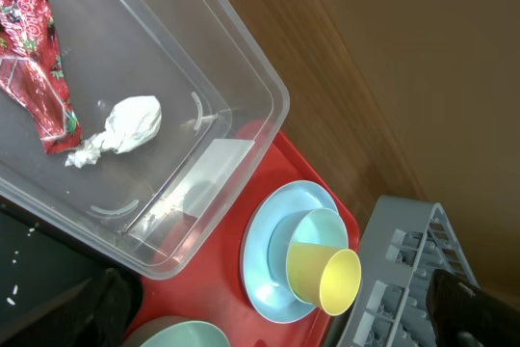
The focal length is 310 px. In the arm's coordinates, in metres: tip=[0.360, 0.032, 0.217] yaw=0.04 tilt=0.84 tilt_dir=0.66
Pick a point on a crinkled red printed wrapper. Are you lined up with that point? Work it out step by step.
Crinkled red printed wrapper: at (13, 35)
Where the gripper would land, going straight down: (95, 211)
Offset right in the picture ≈ -0.054 m
Offset up in the picture ≈ 0.127 m
Picture right, in the arm's axes = (cos(yaw), sin(yaw)) = (cos(0.04), sin(0.04)) = (0.999, 0.040)
Picture up, in the arm's axes = (-sin(yaw), cos(yaw)) = (-0.040, 0.999)
Move = offset right × picture right + offset up × picture up = -0.054 × (0.999, 0.040) + 0.127 × (-0.040, 0.999) = (-0.059, 0.125) m
New position = tip + move = (0.360, 0.032) + (-0.059, 0.125) = (0.301, 0.157) m
Length of the move = √((-0.059)² + 0.125²) = 0.138 m
Lined up (within 0.02 m)? 0.138 ≥ 0.02, so no
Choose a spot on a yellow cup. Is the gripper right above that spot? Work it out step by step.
Yellow cup: at (323, 266)
Where the gripper would land, going straight down: (95, 211)
Offset right in the picture ≈ 0.199 m
Offset up in the picture ≈ -0.066 m
Picture right, in the arm's axes = (cos(yaw), sin(yaw)) = (cos(0.04), sin(0.04)) = (0.999, 0.040)
Picture up, in the arm's axes = (-sin(yaw), cos(yaw)) = (-0.040, 0.999)
Move = offset right × picture right + offset up × picture up = 0.199 × (0.999, 0.040) + (-0.066) × (-0.040, 0.999) = (0.201, -0.058) m
New position = tip + move = (0.360, 0.032) + (0.201, -0.058) = (0.561, -0.026) m
Length of the move = √(0.201² + (-0.058)²) = 0.209 m
Lined up (within 0.02 m)? 0.209 ≥ 0.02, so no
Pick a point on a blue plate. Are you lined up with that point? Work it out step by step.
Blue plate: at (301, 196)
Where the gripper would land, going straight down: (95, 211)
Offset right in the picture ≈ 0.248 m
Offset up in the picture ≈ 0.002 m
Picture right, in the arm's axes = (cos(yaw), sin(yaw)) = (cos(0.04), sin(0.04)) = (0.999, 0.040)
Picture up, in the arm's axes = (-sin(yaw), cos(yaw)) = (-0.040, 0.999)
Move = offset right × picture right + offset up × picture up = 0.248 × (0.999, 0.040) + 0.002 × (-0.040, 0.999) = (0.248, 0.012) m
New position = tip + move = (0.360, 0.032) + (0.248, 0.012) = (0.608, 0.044) m
Length of the move = √(0.248² + 0.012²) = 0.248 m
Lined up (within 0.02 m)? 0.248 ≥ 0.02, so no
